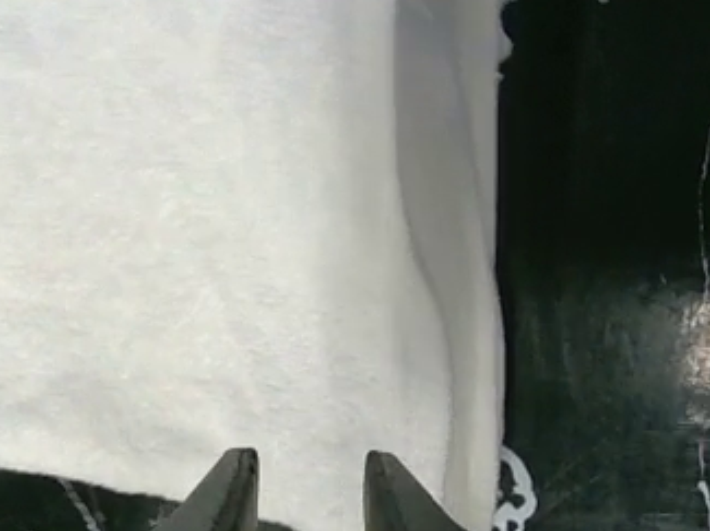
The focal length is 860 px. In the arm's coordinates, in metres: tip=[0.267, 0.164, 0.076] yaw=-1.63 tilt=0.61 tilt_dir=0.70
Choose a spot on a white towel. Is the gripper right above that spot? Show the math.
White towel: pixel (44, 149)
Spot straight below the gripper: (425, 341)
Offset right in the image ~ -0.102 m
Offset up in the image ~ 0.037 m
Image right, in the arm's axes = (cos(yaw), sin(yaw)) = (cos(-1.63), sin(-1.63)) = (-0.059, -0.998)
Image up, in the arm's axes = (-sin(yaw), cos(yaw)) = (0.998, -0.059)
Move = offset right * image right + offset up * image up = -0.102 * (-0.059, -0.998) + 0.037 * (0.998, -0.059) = (0.043, 0.100) m
New position = tip + move = (0.267, 0.164) + (0.043, 0.100) = (0.310, 0.264) m
Length of the move = sqrt(0.043**2 + 0.100**2) = 0.109 m
Lined up (within 0.02 m)? 0.109 >= 0.02, so no
